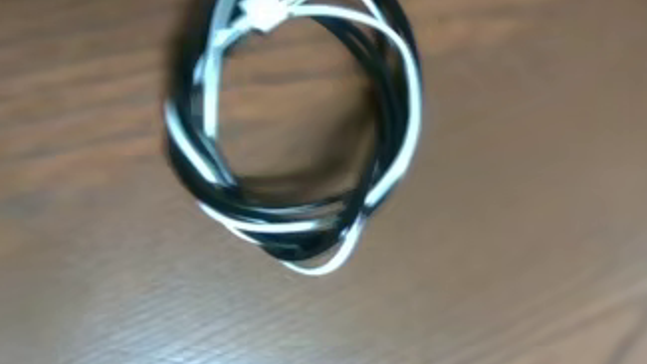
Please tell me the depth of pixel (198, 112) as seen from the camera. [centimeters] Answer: 28.1
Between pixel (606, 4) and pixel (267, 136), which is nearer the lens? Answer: pixel (267, 136)
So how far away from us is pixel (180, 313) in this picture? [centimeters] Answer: 28.8
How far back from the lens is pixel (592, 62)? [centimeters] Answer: 37.3
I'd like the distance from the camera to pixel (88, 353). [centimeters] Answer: 27.4
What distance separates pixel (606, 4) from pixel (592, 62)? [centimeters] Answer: 3.6
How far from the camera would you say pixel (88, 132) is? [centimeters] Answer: 27.8
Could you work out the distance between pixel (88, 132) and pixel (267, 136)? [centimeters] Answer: 8.0
